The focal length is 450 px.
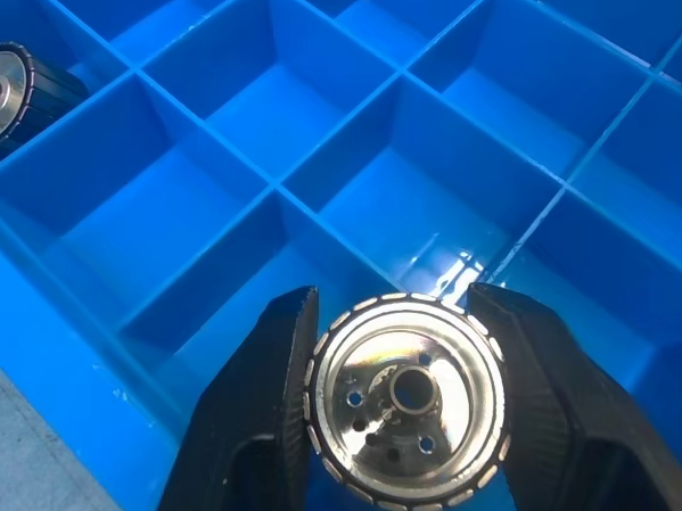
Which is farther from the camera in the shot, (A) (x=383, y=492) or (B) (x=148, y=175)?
(B) (x=148, y=175)

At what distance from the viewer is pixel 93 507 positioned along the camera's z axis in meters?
0.120

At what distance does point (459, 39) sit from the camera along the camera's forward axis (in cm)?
14.6

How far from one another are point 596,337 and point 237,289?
0.109m

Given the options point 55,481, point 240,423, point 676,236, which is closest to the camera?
point 240,423

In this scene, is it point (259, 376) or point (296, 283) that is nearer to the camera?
point (259, 376)

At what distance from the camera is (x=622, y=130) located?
147mm

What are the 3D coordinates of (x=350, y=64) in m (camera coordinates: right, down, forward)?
(0.003, -0.062, 0.144)

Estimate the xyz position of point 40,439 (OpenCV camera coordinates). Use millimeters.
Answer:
(-85, 53, 126)

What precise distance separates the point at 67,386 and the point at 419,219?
10.7 centimetres

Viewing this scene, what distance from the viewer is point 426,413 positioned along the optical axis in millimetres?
80

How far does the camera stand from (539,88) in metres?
0.159

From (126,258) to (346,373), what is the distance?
9.1 cm

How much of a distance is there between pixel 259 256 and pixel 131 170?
2.20 inches

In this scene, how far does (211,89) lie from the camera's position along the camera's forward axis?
0.155 meters

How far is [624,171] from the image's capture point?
0.155 meters

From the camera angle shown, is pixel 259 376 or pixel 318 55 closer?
pixel 259 376

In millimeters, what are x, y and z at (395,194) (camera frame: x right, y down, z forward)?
(18, -21, 151)

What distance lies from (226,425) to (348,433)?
26mm

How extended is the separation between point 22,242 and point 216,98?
8.1cm

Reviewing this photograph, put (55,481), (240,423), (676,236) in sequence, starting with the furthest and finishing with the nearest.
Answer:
(676,236) → (55,481) → (240,423)

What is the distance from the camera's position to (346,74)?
0.488 ft

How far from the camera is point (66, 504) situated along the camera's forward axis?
0.394ft
